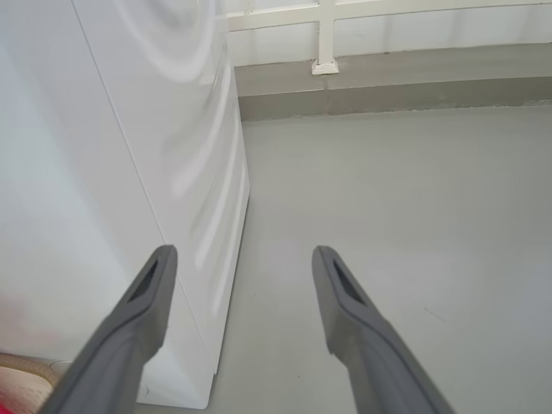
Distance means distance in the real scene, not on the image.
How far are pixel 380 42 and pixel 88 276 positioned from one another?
3.964 feet

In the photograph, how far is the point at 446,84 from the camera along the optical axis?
0.959 meters

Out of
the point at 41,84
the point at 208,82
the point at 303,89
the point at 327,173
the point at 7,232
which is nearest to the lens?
the point at 41,84

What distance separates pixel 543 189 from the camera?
704 mm

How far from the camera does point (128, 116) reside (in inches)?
8.62

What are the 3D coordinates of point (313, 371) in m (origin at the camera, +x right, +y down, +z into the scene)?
(0.048, 0.217, 0.447)

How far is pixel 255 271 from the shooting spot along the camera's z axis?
58.6cm

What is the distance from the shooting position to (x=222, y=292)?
1.568ft

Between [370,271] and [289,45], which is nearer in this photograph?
[370,271]

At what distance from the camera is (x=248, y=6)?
104.6 centimetres

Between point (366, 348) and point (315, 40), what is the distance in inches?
46.33

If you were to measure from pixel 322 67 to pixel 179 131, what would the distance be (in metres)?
0.842

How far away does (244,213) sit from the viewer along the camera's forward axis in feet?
2.228

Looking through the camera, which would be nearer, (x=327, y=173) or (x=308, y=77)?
(x=327, y=173)

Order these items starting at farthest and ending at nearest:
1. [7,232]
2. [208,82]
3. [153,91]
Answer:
[208,82], [153,91], [7,232]

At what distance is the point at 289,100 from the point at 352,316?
0.971 m

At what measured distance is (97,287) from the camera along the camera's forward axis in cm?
23.1

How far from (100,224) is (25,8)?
0.111m

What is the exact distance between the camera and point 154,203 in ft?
0.846

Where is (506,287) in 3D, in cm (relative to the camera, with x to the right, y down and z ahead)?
(33.8, 12.0, 53.8)

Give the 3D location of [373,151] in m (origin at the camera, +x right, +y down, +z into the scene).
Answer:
(0.224, -0.129, 0.857)

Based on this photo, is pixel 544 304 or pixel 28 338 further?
pixel 544 304

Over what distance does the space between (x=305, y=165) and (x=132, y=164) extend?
24.78 inches
